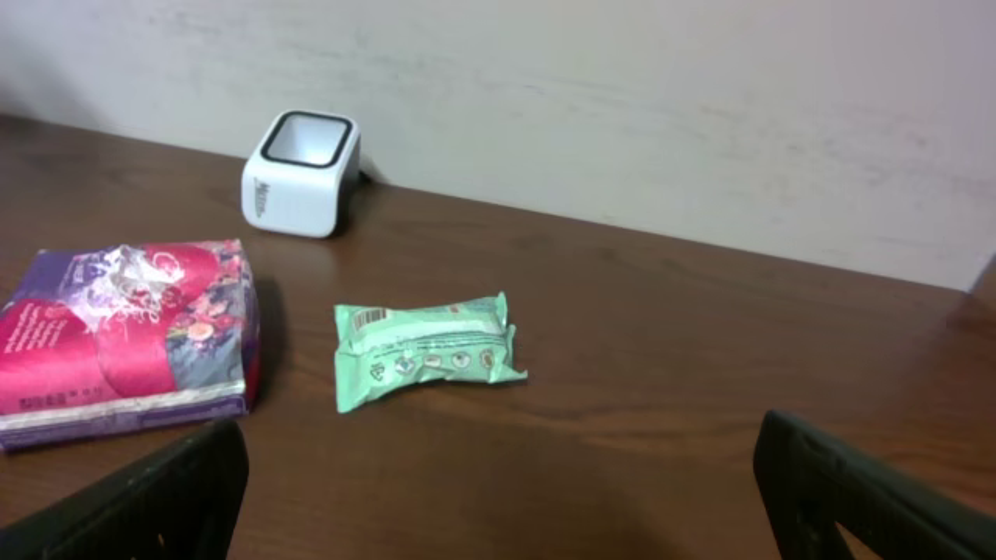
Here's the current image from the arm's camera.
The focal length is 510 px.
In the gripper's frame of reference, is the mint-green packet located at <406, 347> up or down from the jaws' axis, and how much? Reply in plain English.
In the end effector's frame, the vertical correction needed to align with the mint-green packet located at <406, 347> is 10.2 cm down.
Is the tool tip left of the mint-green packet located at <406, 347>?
no
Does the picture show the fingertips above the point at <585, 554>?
Yes.
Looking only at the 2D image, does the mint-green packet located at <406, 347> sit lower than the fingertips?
No.
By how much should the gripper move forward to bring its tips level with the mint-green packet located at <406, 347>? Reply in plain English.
To be level with the mint-green packet located at <406, 347>, the gripper must still advance 20.1 cm.
